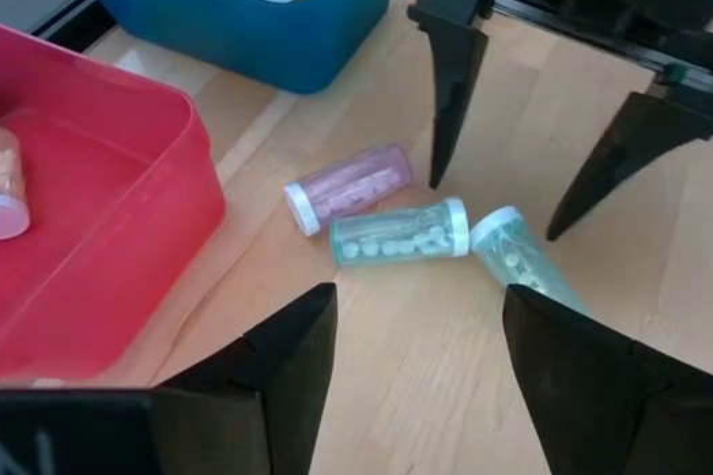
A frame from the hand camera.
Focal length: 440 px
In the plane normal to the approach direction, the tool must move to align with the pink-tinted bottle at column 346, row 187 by 1 in to the left and 0 in up.
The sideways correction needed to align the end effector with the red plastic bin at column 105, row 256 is 4 in to the left.
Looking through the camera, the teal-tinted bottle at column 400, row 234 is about 8 in away.
